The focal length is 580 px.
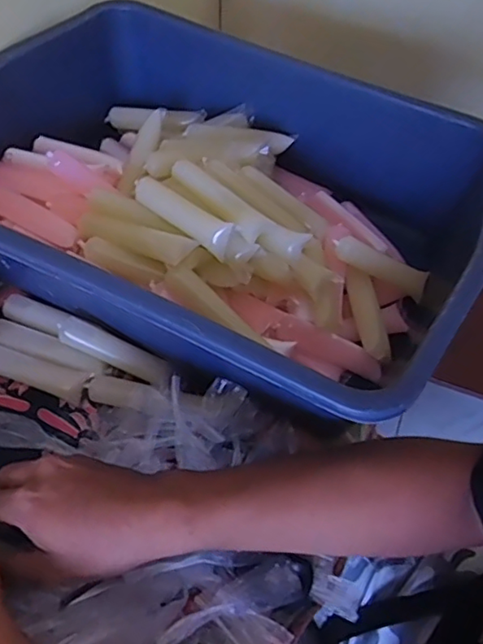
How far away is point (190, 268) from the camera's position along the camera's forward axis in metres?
0.508

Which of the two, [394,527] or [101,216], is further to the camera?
[101,216]

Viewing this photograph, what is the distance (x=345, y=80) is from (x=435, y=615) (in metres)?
0.519

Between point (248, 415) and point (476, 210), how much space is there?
1.055ft

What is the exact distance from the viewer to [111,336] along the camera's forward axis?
1.765 feet

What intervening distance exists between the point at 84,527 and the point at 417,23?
96.5 cm

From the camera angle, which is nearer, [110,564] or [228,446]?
[110,564]

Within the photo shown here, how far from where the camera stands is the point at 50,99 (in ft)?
2.096

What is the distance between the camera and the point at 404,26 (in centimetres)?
99.6

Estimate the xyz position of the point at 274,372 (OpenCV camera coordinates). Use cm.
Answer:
(2.3, 3.4, 39.9)

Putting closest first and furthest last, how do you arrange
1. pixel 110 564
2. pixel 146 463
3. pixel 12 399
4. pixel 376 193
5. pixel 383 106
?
pixel 110 564
pixel 146 463
pixel 12 399
pixel 383 106
pixel 376 193

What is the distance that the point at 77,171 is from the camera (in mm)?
553

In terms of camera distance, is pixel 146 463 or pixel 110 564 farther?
pixel 146 463

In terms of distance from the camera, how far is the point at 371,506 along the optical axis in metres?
0.417

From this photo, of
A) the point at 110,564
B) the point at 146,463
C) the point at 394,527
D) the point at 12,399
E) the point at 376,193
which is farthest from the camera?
the point at 376,193

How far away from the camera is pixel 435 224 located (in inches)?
24.78

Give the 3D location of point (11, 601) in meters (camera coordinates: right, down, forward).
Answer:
(-0.161, 0.195, 0.408)

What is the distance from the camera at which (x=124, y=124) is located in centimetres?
70.0

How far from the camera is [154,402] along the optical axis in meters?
0.502

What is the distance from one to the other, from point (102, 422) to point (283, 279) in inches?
8.12

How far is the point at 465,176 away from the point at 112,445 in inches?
16.88

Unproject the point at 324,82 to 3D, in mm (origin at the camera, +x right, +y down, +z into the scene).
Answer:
(85, -247, 595)

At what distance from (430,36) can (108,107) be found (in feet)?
2.057
